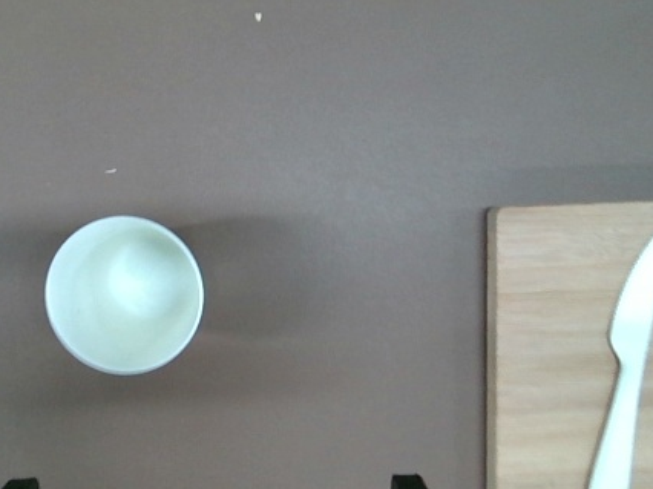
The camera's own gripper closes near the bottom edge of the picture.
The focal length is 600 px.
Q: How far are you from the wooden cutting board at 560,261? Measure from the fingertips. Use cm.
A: ~27 centimeters.
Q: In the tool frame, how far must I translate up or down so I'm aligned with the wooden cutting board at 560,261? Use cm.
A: 4 centimeters up.
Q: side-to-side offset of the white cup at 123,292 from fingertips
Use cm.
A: 7 centimeters left.
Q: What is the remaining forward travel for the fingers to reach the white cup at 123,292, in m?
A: ~0.20 meters.
